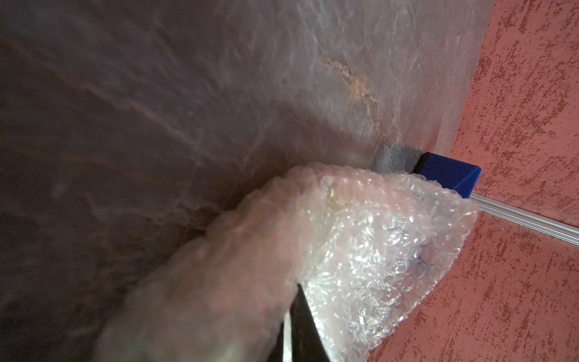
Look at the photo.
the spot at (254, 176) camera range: 3 in
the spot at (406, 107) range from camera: 7 in
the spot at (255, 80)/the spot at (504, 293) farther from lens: the spot at (504, 293)
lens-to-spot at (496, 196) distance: 25 in
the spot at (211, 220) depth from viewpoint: 3 in
